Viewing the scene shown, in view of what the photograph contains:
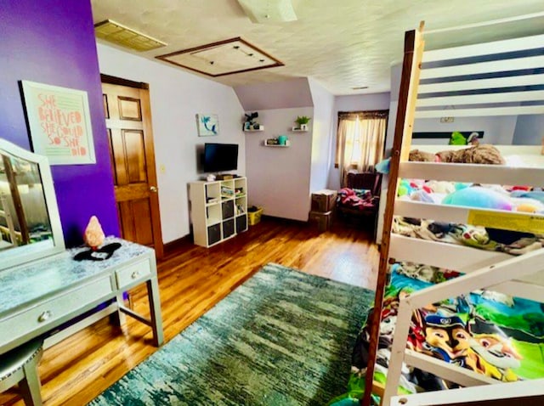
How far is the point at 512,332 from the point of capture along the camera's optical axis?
53.9 inches

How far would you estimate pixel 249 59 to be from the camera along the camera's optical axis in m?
2.80

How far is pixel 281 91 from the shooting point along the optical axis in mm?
3920

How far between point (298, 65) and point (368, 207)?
2.55 metres

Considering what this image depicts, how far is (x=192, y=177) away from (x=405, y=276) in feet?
9.75

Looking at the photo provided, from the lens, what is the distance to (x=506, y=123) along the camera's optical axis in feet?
9.59

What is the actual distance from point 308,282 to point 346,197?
96.9 inches

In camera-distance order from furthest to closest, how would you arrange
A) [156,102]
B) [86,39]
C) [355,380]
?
[156,102]
[86,39]
[355,380]

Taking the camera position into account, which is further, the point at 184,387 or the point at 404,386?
the point at 184,387

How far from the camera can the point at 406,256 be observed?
102cm

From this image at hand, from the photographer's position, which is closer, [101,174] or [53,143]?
[53,143]

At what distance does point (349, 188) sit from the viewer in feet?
16.7

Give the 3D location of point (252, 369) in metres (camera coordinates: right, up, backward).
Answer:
(-0.13, -1.09, -1.60)

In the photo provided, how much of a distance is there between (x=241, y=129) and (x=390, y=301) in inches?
150

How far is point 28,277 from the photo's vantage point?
1.28 m

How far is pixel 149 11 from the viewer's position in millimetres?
1819

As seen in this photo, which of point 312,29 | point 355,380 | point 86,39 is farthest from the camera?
point 312,29

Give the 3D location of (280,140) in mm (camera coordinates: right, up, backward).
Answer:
(156, 1095, -4277)

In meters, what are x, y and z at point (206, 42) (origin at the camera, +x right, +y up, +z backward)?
(-0.64, 1.56, -2.38)

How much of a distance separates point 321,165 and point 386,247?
12.7ft

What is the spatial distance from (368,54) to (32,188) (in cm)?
317

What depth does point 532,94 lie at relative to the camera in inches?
68.9

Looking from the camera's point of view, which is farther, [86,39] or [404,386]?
[86,39]
